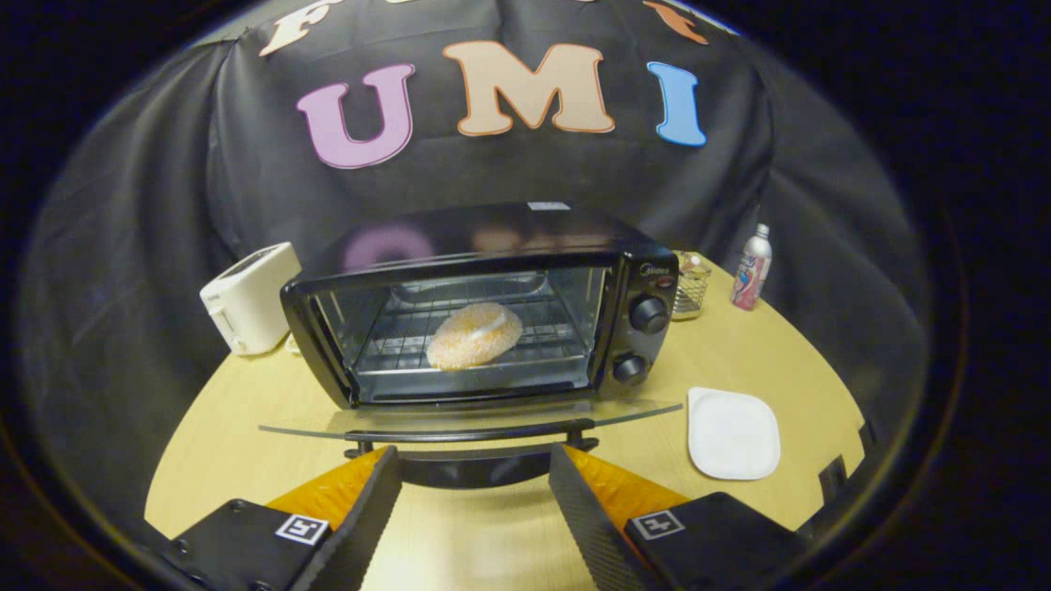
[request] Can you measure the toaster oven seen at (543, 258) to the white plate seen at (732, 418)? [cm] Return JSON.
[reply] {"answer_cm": 31.5}
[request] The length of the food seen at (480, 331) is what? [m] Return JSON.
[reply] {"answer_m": 0.093}
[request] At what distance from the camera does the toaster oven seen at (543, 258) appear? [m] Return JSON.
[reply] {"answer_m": 0.217}
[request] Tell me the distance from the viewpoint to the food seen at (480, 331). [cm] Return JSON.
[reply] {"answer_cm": 26.9}
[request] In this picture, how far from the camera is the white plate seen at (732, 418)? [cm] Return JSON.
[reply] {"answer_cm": 26.4}
